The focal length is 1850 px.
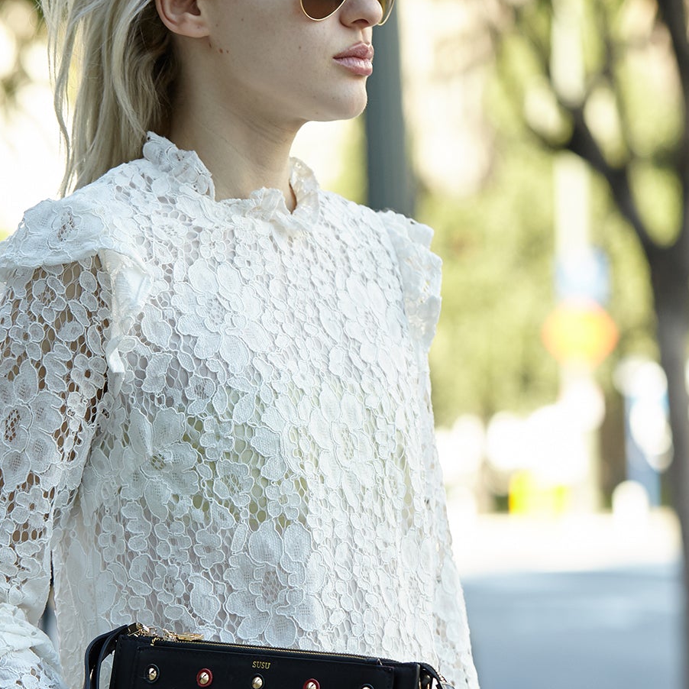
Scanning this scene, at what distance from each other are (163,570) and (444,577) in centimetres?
43

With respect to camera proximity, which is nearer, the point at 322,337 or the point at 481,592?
the point at 322,337

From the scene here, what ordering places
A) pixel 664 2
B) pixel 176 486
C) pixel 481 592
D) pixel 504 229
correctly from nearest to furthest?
pixel 176 486 < pixel 664 2 < pixel 481 592 < pixel 504 229

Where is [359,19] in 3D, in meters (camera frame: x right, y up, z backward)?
(0.02, 0.35, -2.00)

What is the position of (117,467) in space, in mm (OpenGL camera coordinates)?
(-227, -123, -1848)

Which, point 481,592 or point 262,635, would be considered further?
point 481,592

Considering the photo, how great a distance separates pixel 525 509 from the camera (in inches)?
1423

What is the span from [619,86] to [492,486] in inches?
1251

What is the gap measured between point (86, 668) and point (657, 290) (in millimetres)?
6143

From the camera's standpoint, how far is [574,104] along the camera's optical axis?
26.3 feet

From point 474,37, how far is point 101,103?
11.0 m

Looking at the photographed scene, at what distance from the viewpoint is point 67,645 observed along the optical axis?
200 centimetres

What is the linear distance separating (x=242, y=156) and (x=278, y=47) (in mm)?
133

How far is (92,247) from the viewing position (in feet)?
5.96

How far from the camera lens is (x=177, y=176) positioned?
2.00m

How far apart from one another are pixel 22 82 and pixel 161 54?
10.8 meters

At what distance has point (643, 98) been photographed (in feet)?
106

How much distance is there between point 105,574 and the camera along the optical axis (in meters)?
1.87

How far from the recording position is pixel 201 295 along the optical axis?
1891 mm

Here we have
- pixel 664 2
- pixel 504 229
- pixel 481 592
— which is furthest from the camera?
pixel 504 229

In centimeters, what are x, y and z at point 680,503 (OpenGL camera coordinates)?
(138, -65, -755)

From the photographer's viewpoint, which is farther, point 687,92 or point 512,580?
point 512,580

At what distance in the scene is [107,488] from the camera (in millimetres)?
1852
